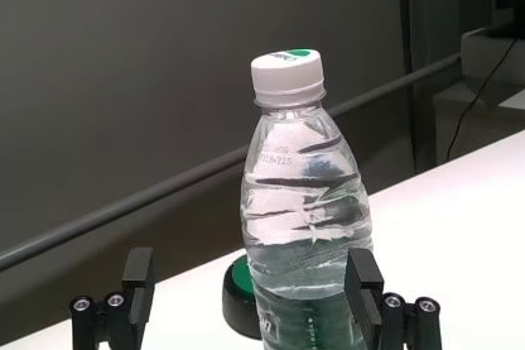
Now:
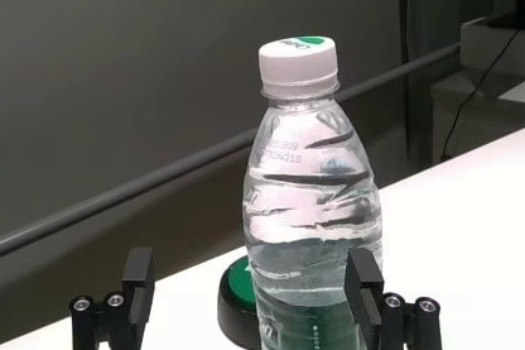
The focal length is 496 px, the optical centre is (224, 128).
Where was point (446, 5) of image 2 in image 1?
[447, 17]
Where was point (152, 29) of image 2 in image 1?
[160, 46]
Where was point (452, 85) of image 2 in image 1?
[453, 94]
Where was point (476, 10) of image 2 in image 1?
[475, 21]
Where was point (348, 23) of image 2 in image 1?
[349, 37]
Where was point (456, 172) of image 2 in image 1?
[450, 175]
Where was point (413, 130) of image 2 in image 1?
[418, 140]
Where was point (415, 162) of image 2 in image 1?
[422, 171]
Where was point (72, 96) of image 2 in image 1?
[85, 111]
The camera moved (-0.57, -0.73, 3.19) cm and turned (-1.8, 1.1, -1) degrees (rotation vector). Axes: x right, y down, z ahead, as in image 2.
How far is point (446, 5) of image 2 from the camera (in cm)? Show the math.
Match in image 1: (447, 17)
Lens distortion: small
With the camera's turn undone = (447, 17) rotated by (1.8, -1.1, 1) degrees = (439, 5)
Shift in x = 439 − 446 = -7 px, too small to triangulate
Estimated depth ≈ 144.3 cm
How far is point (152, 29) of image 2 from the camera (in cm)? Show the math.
Match in image 1: (160, 46)
Lens distortion: small
With the camera's turn undone = (160, 46) rotated by (1.8, -1.1, 1) degrees = (151, 28)
Shift in x = 151 − 152 = -1 px, too small to triangulate
Estimated depth ≈ 85.4 cm
